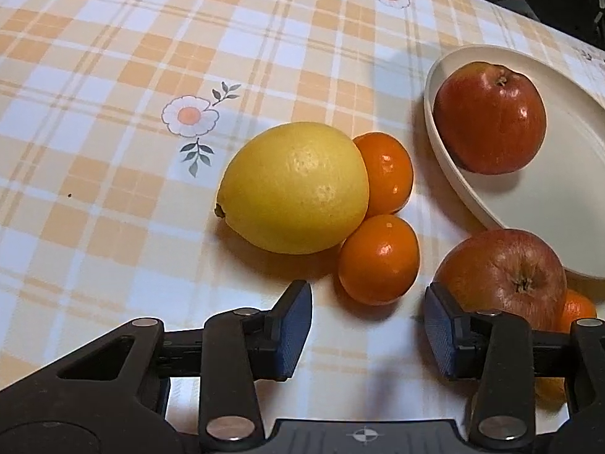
Please give distance of the plate at (586, 195) from the tangerine at (380, 256).
19.4 centimetres.
Quick one: the darker apple at (490, 119) or the tangerine at (380, 256), which is farther out from the camera?
The darker apple.
Can you tell me whether the plate or the lemon at (295, 189) is closer to the camera?
The lemon.
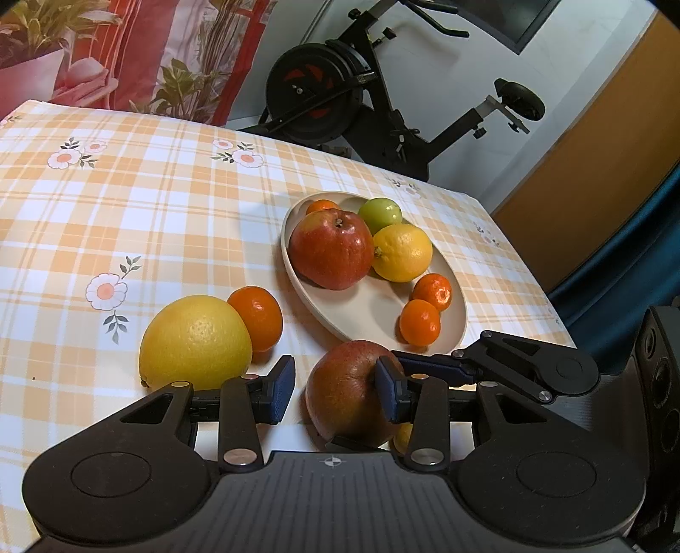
Please give distance of the lemon at (196, 340) from the beige plate at (362, 312).
15.5 centimetres.
Quick one: the red apple at (331, 243) or the beige plate, which is farther out from the camera?
The beige plate.
Can you tell me whether the lemon at (196, 340) or the small orange at (256, 306) is closer to the camera?
The lemon.
